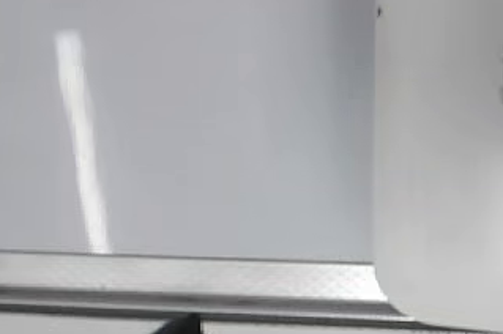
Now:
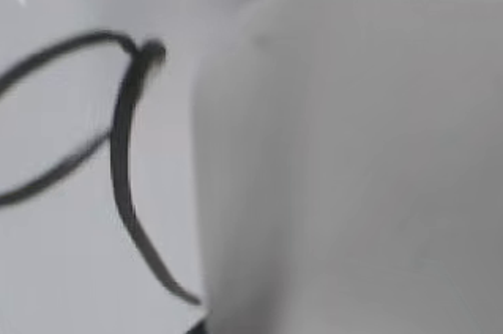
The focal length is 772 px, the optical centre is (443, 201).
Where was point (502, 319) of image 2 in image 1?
out of view
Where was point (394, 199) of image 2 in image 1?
out of view
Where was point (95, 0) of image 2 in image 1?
out of view
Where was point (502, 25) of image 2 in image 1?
out of view
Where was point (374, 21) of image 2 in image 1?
out of view
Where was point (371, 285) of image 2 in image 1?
out of view
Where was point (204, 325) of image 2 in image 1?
on the gripper
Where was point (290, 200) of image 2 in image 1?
out of view
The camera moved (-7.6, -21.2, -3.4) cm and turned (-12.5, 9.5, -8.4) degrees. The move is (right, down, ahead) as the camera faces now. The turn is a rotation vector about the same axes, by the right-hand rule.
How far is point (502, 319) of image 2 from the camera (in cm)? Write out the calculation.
Match in image 1: out of view, so can't triangulate
Depth by eye ≈ 9.8 cm
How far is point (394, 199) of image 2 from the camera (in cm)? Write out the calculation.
Match in image 1: out of view, so can't triangulate
Depth by eye ≈ 9.3 cm
